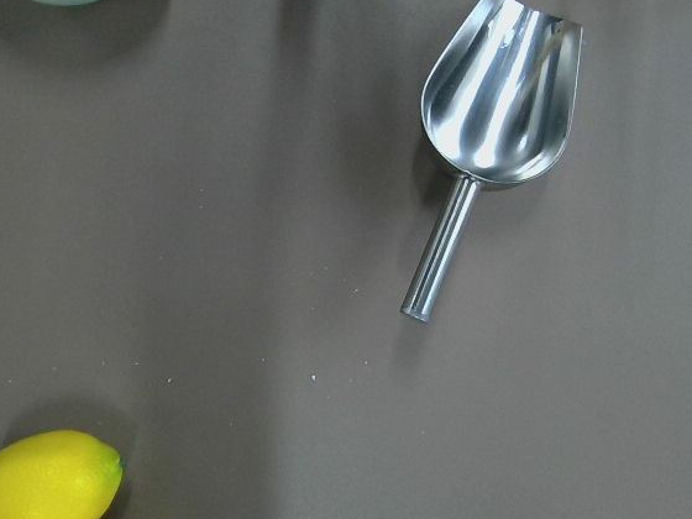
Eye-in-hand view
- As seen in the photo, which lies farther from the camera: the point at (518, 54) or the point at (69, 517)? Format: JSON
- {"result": "point at (518, 54)"}
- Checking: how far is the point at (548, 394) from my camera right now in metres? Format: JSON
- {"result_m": 0.389}
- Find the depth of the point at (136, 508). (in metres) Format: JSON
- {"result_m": 0.385}
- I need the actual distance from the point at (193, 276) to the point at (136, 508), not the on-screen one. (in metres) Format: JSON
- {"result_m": 0.159}
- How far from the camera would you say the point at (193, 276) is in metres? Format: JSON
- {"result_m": 0.392}
